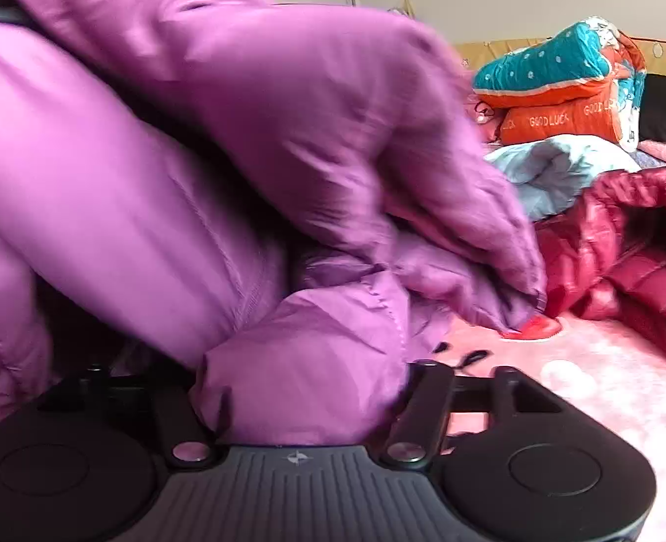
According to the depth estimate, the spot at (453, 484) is five centimetres from the camera.
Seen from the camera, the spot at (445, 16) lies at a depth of one hundred seventy-two centimetres.
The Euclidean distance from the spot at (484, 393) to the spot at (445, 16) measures two hundred thirty-four centimetres.
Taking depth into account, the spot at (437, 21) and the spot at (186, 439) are two hundred forty-one centimetres apart.
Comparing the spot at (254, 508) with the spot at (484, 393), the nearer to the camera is the spot at (254, 508).
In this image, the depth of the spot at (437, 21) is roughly one hundred seventy-nine centimetres.
